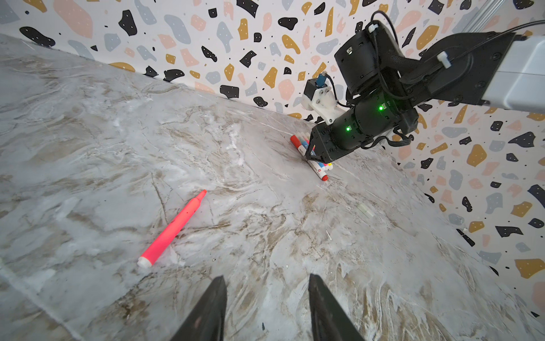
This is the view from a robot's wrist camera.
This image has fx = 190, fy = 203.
(1) How far off is the small pale tube at column 365, row 211 from whoever took this picture? (in cm) Digits only.
Solution: 44.0
(2) How far off is the spot at column 93, row 155 from whoever took this picture? (in cm) Digits only.
Solution: 27.1
(3) How far off is the spot at column 179, row 149 from whoever took this picture? (in cm) Digits only.
Solution: 34.2
(4) How far off is the spot at column 77, row 13 from whoever took this picture? (in cm) Digits only.
Solution: 38.6
(5) How far off is the spot at column 92, row 309 from whoever took this picture? (in cm) Digits only.
Solution: 17.4
(6) How far off is the spot at column 202, row 146 from whoever took this picture? (in cm) Digits only.
Solution: 36.9
(7) Would you say the spot at column 315, row 325 or the spot at column 266, row 286 is farther from the camera?
Solution: spot at column 266, row 286
